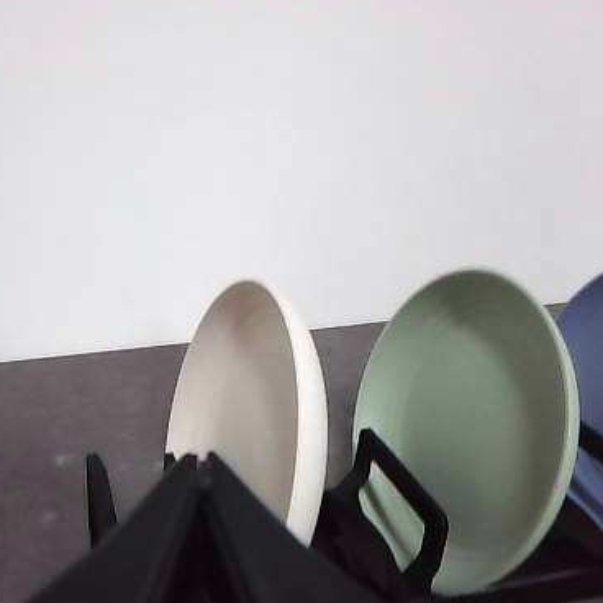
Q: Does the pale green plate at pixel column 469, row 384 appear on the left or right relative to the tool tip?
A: right
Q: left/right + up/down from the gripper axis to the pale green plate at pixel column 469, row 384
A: right: 0.175 metres and down: 0.133 metres
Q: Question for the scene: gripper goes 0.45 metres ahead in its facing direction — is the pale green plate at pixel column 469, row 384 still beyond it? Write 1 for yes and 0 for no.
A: 0
